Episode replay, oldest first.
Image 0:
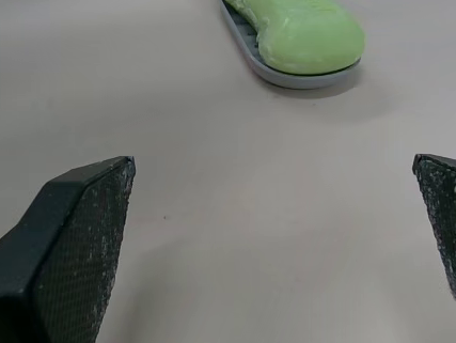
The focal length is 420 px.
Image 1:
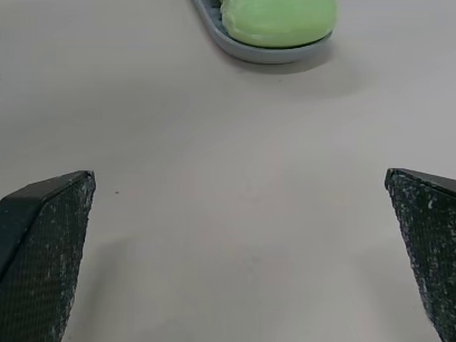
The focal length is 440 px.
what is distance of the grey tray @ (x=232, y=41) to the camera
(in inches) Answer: 7.5
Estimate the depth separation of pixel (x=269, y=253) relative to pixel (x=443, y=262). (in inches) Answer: 1.7
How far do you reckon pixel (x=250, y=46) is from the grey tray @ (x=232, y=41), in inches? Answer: 0.3
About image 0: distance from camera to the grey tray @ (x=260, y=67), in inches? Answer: 7.9
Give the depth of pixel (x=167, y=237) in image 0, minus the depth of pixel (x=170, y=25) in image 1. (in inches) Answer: -3.1
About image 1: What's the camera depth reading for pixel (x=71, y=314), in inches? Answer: 4.4
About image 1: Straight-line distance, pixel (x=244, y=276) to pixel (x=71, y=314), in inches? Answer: 1.8
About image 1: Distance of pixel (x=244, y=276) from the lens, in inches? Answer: 4.8
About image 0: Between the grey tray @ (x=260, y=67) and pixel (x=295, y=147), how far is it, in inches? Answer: 2.0
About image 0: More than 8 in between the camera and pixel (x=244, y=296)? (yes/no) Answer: No.
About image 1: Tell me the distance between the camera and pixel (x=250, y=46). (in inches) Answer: 7.5
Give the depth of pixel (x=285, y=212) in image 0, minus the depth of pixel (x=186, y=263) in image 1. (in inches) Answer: 1.0
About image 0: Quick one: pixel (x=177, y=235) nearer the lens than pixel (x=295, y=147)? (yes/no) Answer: Yes.
